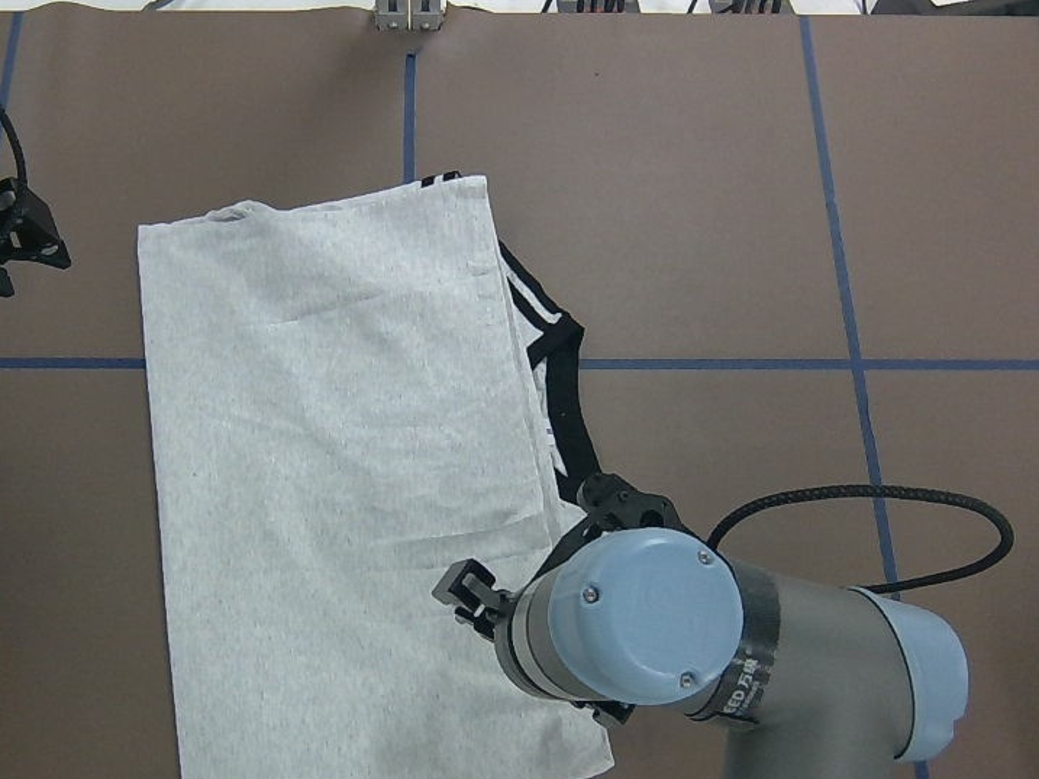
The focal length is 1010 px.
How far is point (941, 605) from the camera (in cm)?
82.5
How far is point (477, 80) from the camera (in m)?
1.018
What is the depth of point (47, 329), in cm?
90.4
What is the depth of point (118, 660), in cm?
80.1
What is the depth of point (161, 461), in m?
0.853
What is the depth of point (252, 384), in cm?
88.5
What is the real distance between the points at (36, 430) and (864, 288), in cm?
75.2
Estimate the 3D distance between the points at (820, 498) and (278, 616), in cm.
46.4
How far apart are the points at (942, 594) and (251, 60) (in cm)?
81.5
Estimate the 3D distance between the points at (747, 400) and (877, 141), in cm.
31.9
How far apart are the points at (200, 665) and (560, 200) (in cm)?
54.0
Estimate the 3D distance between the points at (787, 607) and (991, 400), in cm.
55.6
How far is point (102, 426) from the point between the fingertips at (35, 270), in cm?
17.0
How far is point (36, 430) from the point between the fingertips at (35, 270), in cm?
17.5
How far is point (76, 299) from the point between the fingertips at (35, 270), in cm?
18.2
